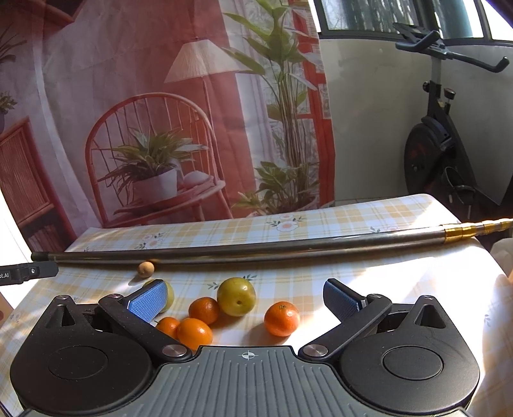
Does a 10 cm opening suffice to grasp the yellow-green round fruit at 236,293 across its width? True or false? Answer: true
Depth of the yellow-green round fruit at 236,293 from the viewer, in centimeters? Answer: roughly 25.8 cm
